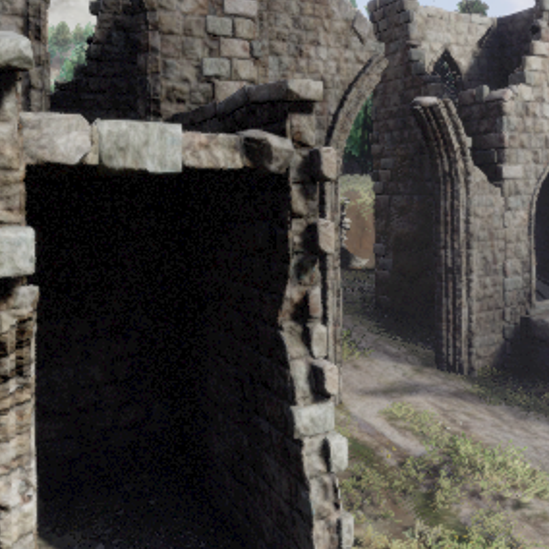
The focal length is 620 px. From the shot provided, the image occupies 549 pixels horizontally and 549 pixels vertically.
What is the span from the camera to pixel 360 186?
2849cm

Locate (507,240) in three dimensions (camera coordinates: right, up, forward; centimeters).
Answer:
(613, 93, 1572)

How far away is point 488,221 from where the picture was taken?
15.4m

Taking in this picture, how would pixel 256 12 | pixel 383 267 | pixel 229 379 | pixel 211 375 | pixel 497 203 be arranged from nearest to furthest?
pixel 229 379 → pixel 211 375 → pixel 256 12 → pixel 497 203 → pixel 383 267

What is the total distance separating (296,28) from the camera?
1250cm

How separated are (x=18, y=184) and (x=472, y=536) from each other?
8066 mm

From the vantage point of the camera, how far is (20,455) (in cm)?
626

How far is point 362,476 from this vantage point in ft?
36.3

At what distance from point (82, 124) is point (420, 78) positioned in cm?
1486

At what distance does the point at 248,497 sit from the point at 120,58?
11.8 m

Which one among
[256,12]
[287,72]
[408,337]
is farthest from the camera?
[408,337]

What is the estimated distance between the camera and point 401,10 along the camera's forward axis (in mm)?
18384

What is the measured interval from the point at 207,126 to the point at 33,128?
186 inches

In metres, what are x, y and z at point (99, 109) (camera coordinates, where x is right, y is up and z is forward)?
(-4.46, 4.35, 16.02)

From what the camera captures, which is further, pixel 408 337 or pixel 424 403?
pixel 408 337

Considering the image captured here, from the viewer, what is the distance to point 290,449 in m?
7.61

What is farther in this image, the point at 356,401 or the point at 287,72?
the point at 356,401

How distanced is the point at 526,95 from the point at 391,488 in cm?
1056

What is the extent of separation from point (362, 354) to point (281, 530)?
353 inches

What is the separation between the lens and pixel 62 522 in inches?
411

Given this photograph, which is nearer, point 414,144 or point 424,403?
point 424,403

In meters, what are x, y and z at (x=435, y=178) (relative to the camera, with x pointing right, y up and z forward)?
(4.05, 2.43, 14.94)

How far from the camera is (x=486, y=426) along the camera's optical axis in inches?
504
